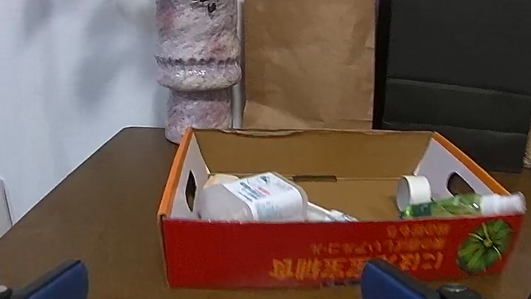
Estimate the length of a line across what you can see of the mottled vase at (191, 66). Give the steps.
Real span ~ 12.4 cm
Endpoints: (158, 67), (240, 65)
Apparent span = sqrt((240 - 158)**2 + (67 - 65)**2) = 82 px
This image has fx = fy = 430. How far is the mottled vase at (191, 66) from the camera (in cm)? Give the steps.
Distance = focal length * real span / apparent span = 430 * 12.4 / 82 = 65.0 cm
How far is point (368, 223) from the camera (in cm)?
32.3
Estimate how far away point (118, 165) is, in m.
0.606
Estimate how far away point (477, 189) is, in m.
0.410
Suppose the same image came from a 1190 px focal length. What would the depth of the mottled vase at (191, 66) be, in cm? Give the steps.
Distance = focal length * real span / apparent span = 1190 * 12.4 / 82 = 180.0 cm
